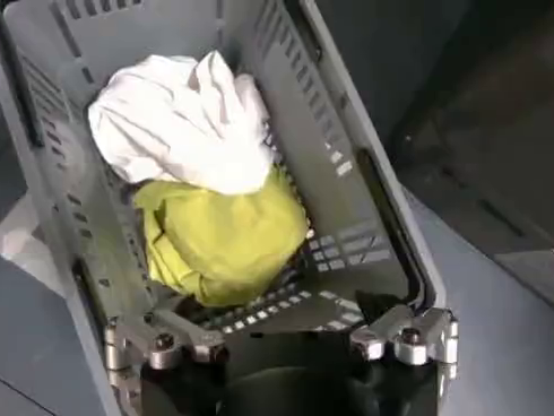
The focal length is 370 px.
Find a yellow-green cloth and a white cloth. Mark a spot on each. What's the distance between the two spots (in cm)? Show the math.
Yellow-green cloth: pixel (223, 233), depth ≈ 44.1 cm
White cloth: pixel (188, 119), depth ≈ 45.3 cm
Gap across the image ≈ 14.5 cm
Depth gap = 45.3 - 44.1 = 1.2 cm
Total distance = √(gap across the image² + depth gap²) = √(14.5² + 1.2²) = 14.5 cm
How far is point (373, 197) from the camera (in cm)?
36.0
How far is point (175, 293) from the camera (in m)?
0.486
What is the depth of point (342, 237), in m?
0.426
